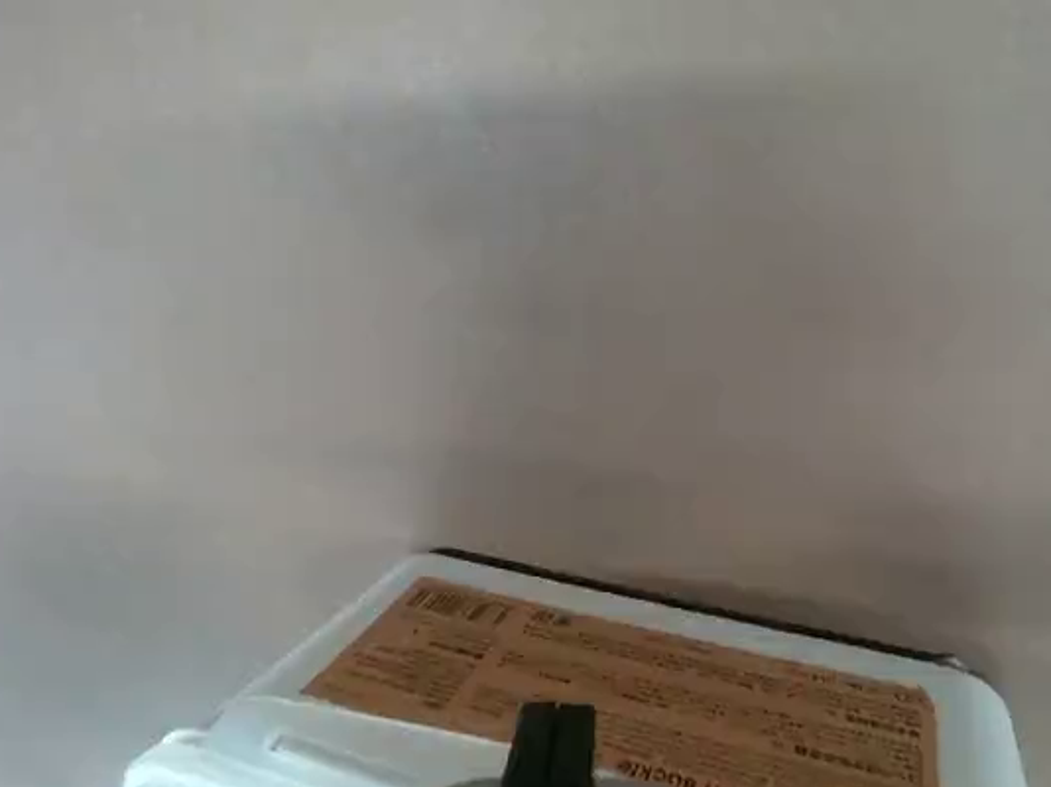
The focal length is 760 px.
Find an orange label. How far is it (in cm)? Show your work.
Location: (823, 750)
Endpoints: (366, 630), (938, 786)
Apparent size = sqrt((938 - 366)**2 + (786 - 630)**2) = 593 px
Physical size ~ 15.3 cm
Depth = focal length * physical size / apparent size = 760 * 15.3 / 593 = 19.6 cm
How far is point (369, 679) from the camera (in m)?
0.196
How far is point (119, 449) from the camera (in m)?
0.308
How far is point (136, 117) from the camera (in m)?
0.237
